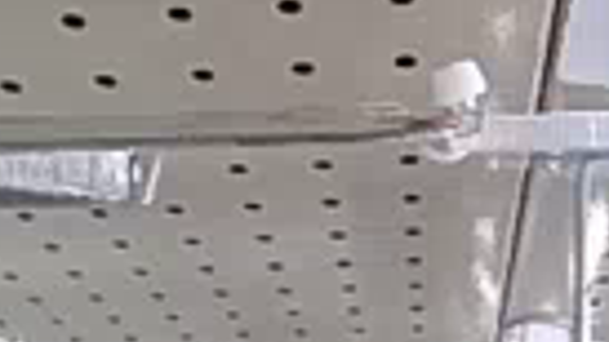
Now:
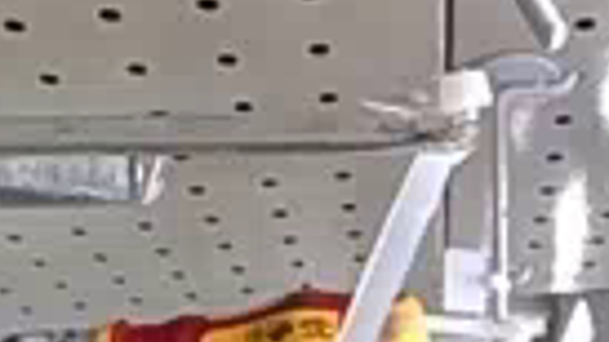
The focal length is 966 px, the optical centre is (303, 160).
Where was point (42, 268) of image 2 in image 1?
[97, 303]
